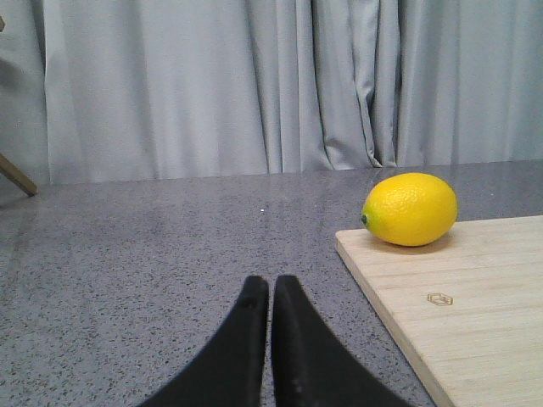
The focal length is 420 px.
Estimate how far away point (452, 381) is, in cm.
22.1
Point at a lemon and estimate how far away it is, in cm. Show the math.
Pixel: (409, 209)
Edges: (362, 209), (457, 209)
Size in pixels = 457 − 362 = 95 px
Physical size ≈ 8.1 cm
Distance from the camera = focal length × physical size ÷ size in pixels = 420 × 8.1 ÷ 95 = 35.8 cm
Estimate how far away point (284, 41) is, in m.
0.682
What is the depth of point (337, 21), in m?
0.666
